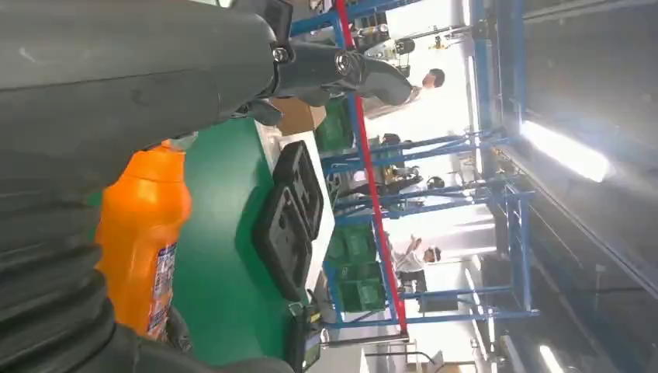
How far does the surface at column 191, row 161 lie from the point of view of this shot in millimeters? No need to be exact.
I'd estimate 557 millimetres.

